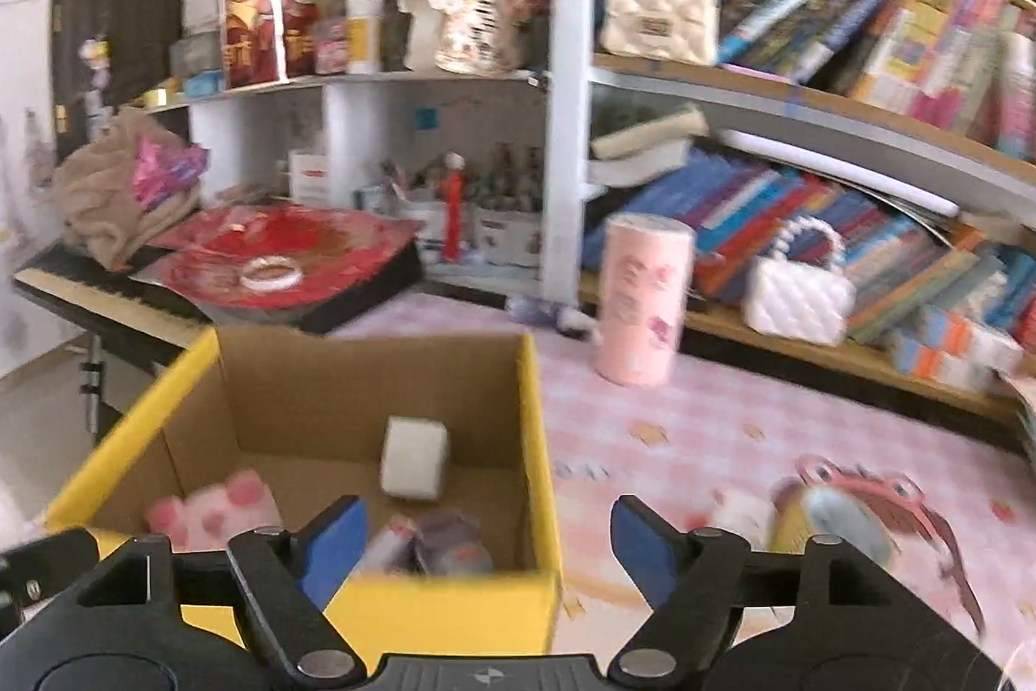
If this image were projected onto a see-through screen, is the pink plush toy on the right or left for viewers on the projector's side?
left

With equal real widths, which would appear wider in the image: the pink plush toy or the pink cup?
the pink plush toy

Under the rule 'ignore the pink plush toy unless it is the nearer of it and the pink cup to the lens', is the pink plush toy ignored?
no

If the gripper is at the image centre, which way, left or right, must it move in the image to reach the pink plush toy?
left

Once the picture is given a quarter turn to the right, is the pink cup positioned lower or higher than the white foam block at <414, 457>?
lower

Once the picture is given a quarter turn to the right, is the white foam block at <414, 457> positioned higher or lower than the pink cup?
higher

